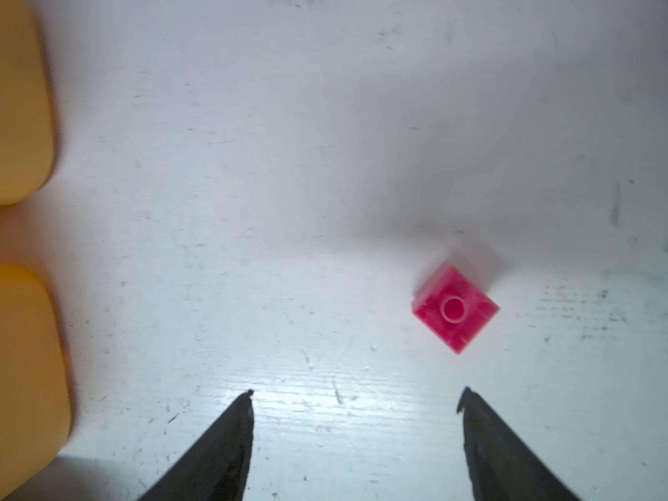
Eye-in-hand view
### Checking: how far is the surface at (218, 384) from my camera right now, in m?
~0.201 m

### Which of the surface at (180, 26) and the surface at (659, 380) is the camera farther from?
the surface at (180, 26)

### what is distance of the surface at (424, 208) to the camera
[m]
~0.163 m

